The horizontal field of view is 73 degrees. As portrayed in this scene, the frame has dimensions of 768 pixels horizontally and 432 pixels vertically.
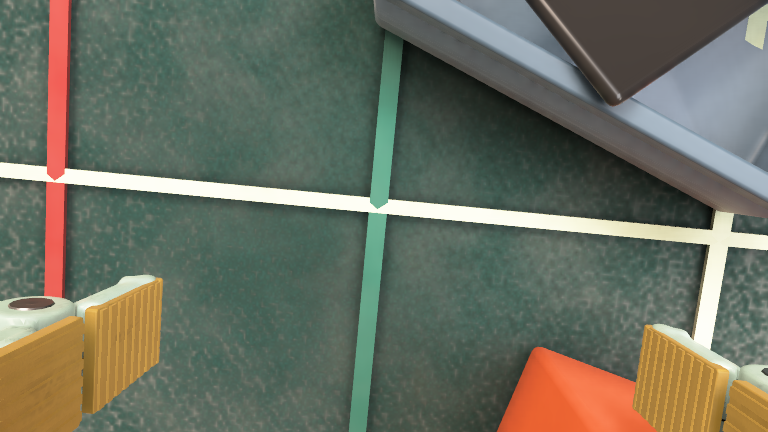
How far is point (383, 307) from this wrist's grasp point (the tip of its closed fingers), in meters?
0.108

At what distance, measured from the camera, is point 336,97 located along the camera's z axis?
11.35 inches

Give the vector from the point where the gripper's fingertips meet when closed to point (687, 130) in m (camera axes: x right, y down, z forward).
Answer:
(0.121, -0.082, 0.024)

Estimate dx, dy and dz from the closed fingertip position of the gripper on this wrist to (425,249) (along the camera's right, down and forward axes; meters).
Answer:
(0.018, -0.028, 0.103)

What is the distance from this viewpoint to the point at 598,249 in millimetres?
296

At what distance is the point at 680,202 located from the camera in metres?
0.292

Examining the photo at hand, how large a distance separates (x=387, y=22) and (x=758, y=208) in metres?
0.196

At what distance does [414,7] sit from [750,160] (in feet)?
0.674

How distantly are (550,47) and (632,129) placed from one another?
0.080 metres

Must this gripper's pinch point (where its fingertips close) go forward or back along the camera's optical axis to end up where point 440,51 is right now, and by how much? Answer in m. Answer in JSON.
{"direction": "forward", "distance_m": 0.069}

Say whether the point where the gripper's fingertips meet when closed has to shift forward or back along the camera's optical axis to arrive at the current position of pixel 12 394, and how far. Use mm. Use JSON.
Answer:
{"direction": "back", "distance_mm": 75}

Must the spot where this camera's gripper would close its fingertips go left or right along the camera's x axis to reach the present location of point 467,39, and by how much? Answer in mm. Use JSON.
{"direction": "right", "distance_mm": 29}

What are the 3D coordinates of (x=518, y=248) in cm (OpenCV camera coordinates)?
(7.6, 1.8, 29.7)

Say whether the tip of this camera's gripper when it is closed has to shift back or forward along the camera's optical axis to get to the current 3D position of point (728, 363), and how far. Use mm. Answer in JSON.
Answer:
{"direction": "back", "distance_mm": 40}

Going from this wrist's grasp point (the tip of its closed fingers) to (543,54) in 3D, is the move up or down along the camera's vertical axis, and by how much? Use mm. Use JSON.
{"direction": "up", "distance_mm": 113}

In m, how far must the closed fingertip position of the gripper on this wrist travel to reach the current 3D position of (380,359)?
0.117

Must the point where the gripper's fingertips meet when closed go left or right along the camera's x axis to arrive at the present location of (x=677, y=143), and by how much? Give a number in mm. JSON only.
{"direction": "right", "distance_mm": 117}

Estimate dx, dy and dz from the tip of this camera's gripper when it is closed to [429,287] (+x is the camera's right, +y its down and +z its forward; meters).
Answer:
(0.020, -0.006, 0.106)

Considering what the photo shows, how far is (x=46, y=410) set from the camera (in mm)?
131

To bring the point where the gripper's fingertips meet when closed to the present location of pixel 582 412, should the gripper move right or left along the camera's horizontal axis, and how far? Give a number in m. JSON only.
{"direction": "right", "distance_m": 0.079}
